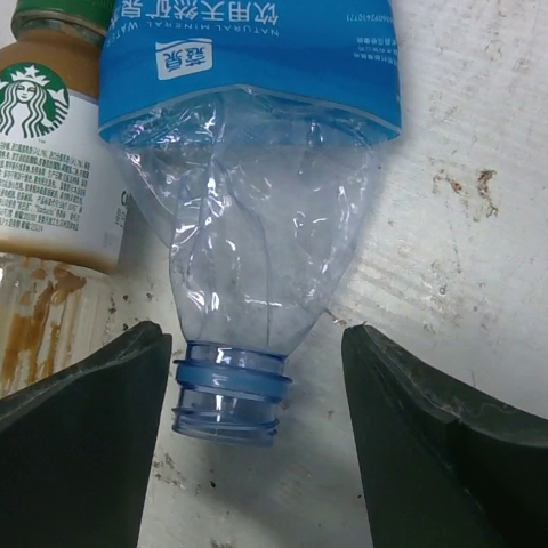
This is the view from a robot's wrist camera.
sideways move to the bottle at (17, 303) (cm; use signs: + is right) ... -6.6
